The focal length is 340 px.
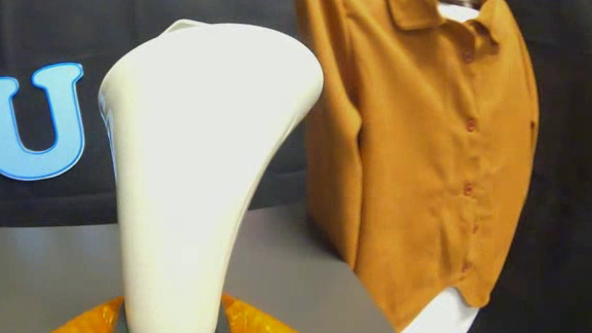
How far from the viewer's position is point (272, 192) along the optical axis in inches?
37.36

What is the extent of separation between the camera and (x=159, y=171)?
0.355 ft

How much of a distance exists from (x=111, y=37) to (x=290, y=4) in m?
0.501

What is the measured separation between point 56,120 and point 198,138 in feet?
2.606

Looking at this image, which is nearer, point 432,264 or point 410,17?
point 410,17

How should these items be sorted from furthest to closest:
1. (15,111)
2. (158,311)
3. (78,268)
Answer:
(15,111) > (78,268) > (158,311)

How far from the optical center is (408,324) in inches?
17.71

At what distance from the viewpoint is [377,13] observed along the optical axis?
1.146 feet

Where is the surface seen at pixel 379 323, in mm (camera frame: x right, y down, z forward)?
(98, 172, 296)

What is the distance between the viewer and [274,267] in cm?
39.7

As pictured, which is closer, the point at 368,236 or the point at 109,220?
the point at 368,236

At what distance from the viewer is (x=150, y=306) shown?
0.101m

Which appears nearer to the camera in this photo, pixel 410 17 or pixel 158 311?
pixel 158 311

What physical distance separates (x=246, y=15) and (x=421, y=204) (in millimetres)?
698

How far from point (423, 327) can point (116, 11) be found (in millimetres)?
989

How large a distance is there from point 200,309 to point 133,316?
0.083 ft

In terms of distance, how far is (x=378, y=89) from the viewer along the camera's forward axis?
1.195 feet

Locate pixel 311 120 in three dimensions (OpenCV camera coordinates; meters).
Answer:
(0.021, -0.062, 0.404)

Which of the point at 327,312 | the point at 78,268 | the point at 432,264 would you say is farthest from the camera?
the point at 432,264

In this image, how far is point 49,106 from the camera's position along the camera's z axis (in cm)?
65.4

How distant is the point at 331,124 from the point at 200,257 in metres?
0.275

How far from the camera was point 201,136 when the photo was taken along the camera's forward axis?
113 mm

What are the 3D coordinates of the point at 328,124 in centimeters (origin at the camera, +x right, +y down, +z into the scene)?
(3.7, -5.1, 36.8)
